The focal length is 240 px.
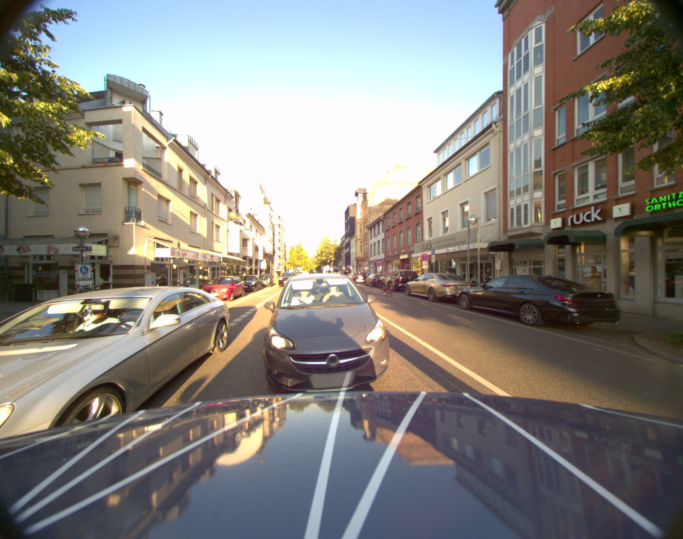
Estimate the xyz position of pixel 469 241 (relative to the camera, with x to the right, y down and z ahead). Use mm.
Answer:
(7102, -1695, 13438)

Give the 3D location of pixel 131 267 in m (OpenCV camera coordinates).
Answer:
(-11.19, -0.23, 12.68)

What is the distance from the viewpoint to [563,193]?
34.6ft

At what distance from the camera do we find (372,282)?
25051mm

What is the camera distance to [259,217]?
45.6 meters

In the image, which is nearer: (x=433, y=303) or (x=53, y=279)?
(x=433, y=303)

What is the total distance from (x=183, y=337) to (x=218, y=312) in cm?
159

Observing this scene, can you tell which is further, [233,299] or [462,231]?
[462,231]

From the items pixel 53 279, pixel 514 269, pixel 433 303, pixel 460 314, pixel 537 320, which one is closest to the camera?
pixel 537 320

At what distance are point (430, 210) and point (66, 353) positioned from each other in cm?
2258

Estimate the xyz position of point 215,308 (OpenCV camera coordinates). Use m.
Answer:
(-2.67, 0.76, 5.03)

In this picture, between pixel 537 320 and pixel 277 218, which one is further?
pixel 277 218

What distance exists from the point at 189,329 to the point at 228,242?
1047 inches

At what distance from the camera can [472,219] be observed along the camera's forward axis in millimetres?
15863

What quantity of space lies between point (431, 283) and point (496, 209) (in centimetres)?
635

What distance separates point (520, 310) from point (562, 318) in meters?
1.11

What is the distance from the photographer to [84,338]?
11.0 feet

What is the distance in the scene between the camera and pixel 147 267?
45.1ft

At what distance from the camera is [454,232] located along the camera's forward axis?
58.6 feet

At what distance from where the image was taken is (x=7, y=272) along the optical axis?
1355 centimetres

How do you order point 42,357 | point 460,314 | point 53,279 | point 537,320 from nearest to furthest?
point 42,357
point 537,320
point 460,314
point 53,279

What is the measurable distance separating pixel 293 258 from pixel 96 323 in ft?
174

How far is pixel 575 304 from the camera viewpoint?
5852 mm
